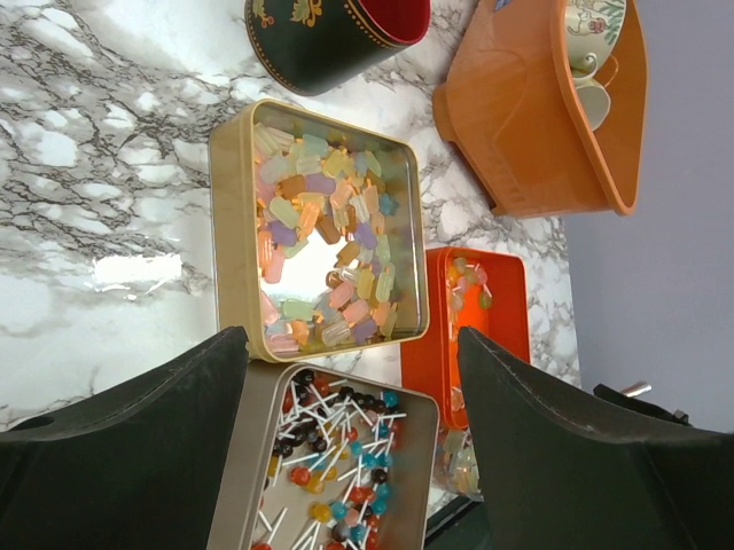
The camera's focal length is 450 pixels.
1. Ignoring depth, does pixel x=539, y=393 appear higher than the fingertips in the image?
No.
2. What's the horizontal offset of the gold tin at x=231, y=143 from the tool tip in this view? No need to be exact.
It comes to 90 mm to the left.
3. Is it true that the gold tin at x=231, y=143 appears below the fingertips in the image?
No.
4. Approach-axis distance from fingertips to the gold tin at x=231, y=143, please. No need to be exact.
Something like 190 mm.
